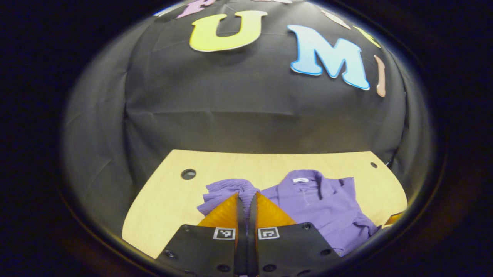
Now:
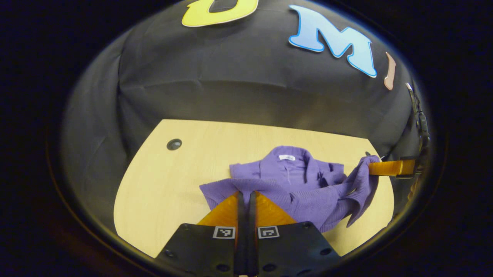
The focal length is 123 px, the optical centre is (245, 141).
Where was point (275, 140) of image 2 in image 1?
[288, 166]
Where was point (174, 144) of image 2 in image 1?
[187, 174]
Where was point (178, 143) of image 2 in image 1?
[192, 173]
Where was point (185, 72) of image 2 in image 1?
[197, 102]
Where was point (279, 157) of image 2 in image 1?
[293, 180]
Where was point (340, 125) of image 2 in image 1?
[344, 143]
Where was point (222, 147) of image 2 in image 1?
[238, 176]
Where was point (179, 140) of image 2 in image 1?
[193, 170]
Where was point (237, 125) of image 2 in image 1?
[249, 155]
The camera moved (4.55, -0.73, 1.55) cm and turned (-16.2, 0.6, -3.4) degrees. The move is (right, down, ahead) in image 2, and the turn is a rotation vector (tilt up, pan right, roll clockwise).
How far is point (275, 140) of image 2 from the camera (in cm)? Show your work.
In image 1: (288, 166)
Lens distortion: too large to triangulate
Depth by eye ≈ 46.4 cm
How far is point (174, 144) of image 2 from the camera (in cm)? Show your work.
In image 1: (187, 174)
Lens distortion: too large to triangulate
Depth by eye ≈ 38.7 cm
